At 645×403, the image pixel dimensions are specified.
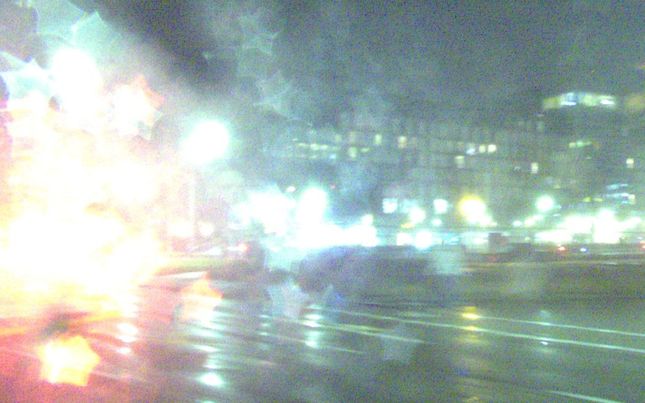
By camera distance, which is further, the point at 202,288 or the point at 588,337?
the point at 202,288

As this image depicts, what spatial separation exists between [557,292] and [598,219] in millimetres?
56722

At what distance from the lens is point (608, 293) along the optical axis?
1738 centimetres

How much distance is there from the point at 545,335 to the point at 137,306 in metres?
8.71

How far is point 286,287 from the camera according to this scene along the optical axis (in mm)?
18559

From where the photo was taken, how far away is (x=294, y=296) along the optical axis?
16397mm

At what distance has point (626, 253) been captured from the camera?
178 feet

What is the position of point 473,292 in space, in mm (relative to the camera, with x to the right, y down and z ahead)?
(4153, 2447, 16300)

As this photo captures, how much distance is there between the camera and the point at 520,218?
6336cm

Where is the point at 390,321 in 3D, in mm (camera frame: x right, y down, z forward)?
(1360, 2329, 11762)

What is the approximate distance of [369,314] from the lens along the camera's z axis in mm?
13214

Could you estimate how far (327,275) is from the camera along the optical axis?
19.6 m

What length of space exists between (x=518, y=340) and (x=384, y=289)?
7.58 m

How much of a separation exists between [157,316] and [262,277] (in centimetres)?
790

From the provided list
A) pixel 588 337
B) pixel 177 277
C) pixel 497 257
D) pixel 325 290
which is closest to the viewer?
pixel 588 337

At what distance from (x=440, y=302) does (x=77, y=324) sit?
9239 millimetres

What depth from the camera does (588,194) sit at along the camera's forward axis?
65.4m

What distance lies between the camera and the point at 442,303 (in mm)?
15604

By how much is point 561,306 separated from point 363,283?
5.68 meters

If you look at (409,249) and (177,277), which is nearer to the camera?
(177,277)

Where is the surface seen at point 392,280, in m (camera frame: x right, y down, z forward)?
(2.38, 2.60, 20.12)

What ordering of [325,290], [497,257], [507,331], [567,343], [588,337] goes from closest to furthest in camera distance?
[567,343] → [588,337] → [507,331] → [325,290] → [497,257]

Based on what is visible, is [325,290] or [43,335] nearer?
[43,335]
